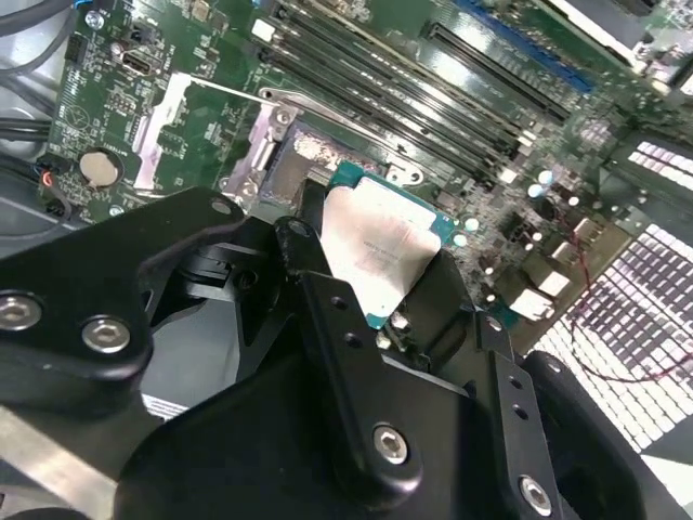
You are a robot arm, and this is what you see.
For point 170,132 and point 229,399, which is farther from the camera?
Answer: point 170,132
Distance of point 364,493 from camera < 4.9 inches? (yes/no)
Answer: yes
What is the distance between the camera and point 277,111? Measure in inches. Leave out the unit.
Answer: 8.9
What's the range from the camera to point 88,453? Measure in inches. Leave out the unit.
Answer: 2.1
Distance of point 671,125 from camera < 20 inches? (yes/no)
Answer: yes
Is point 188,15 out past 6.2 inches from the camera? (yes/no)
Answer: yes
